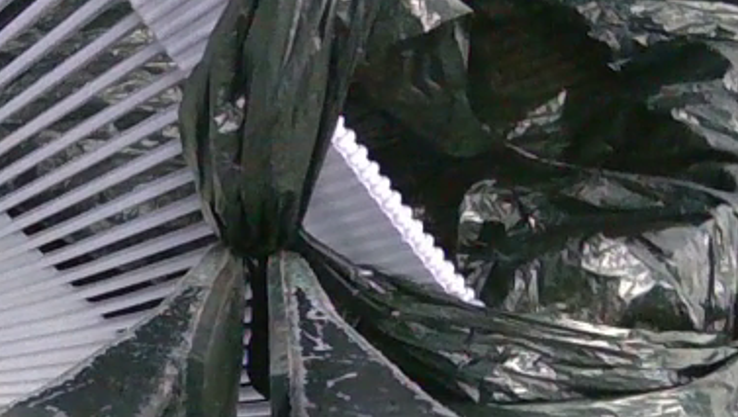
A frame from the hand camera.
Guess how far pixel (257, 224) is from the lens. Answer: 13.5 cm.
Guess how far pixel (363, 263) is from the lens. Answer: 15.4 cm.
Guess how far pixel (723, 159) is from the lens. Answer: 26.9 cm.
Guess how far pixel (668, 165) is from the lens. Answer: 27.6 cm.
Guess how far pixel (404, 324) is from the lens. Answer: 15.5 cm.
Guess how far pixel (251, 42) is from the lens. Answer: 12.2 cm.
